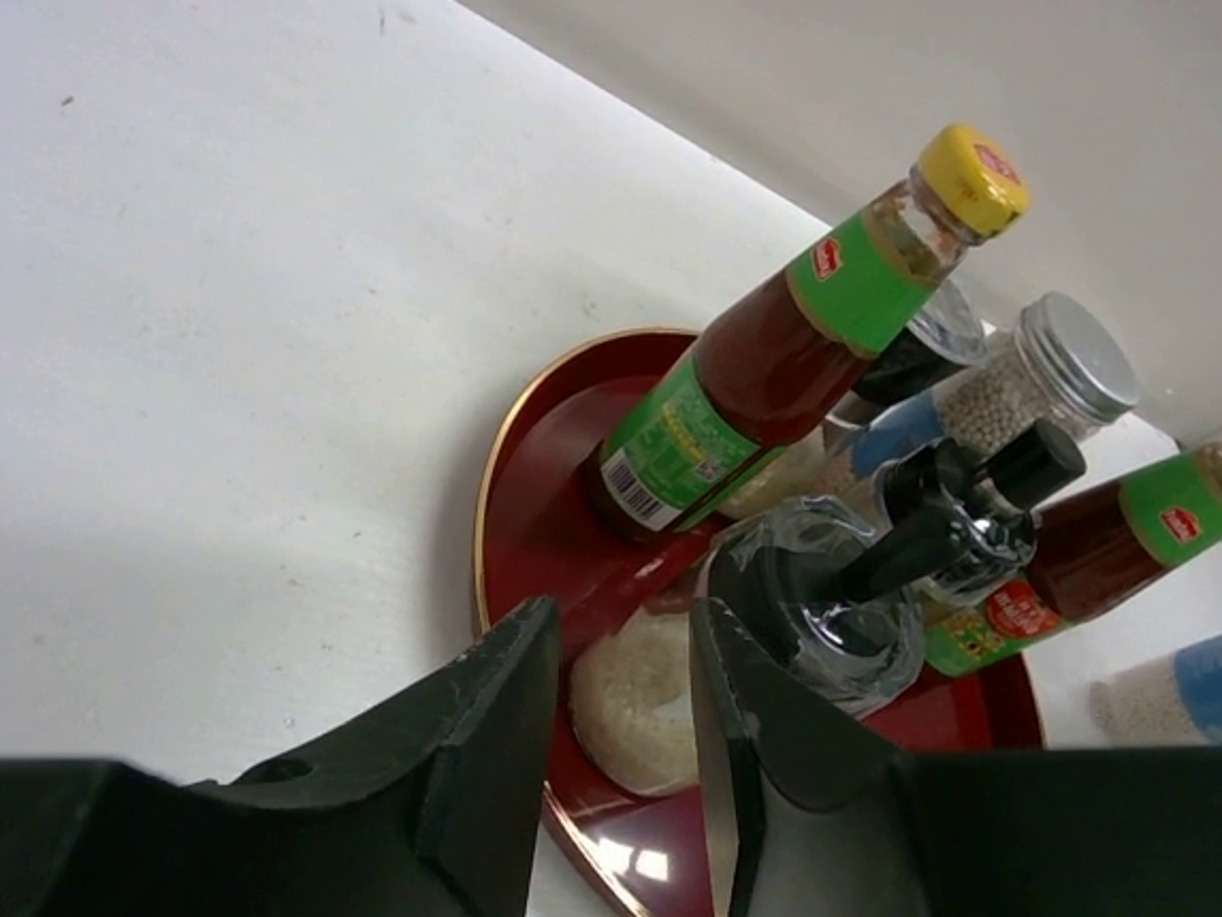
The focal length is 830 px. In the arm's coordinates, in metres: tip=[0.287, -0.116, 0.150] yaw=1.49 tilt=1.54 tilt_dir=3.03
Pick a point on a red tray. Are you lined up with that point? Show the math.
Red tray: pixel (542, 542)
Spot straight below the gripper: (369, 819)
Offset right in the picture ≈ 0.043 m
Offset up in the picture ≈ 0.112 m
Picture right, in the arm's axes = (cos(yaw), sin(yaw)) = (cos(1.49), sin(1.49)) = (0.081, 0.997)
Picture up, in the arm's axes = (-sin(yaw), cos(yaw)) = (-0.997, 0.081)
Move = offset right × picture right + offset up × picture up = 0.043 × (0.081, 0.997) + 0.112 × (-0.997, 0.081) = (-0.108, 0.052) m
Target = tip + move = (0.287, -0.116) + (-0.108, 0.052) = (0.179, -0.064) m
Length of the move = √((-0.108)² + 0.052²) = 0.120 m
Lined up (within 0.02 m)? 0.120 ≥ 0.02, so no
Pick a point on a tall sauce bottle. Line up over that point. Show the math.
Tall sauce bottle: pixel (783, 352)
Spot straight below the gripper: (369, 819)
Offset right in the picture ≈ 0.068 m
Offset up in the picture ≈ 0.127 m
Picture right, in the arm's axes = (cos(yaw), sin(yaw)) = (cos(1.49), sin(1.49)) = (0.081, 0.997)
Picture up, in the arm's axes = (-sin(yaw), cos(yaw)) = (-0.997, 0.081)
Move = offset right × picture right + offset up × picture up = 0.068 × (0.081, 0.997) + 0.127 × (-0.997, 0.081) = (-0.121, 0.078) m
Target = tip + move = (0.287, -0.116) + (-0.121, 0.078) = (0.166, -0.038) m
Length of the move = √((-0.121)² + 0.078²) = 0.144 m
Already lined up (within 0.02 m)? 0.144 ≥ 0.02, so no
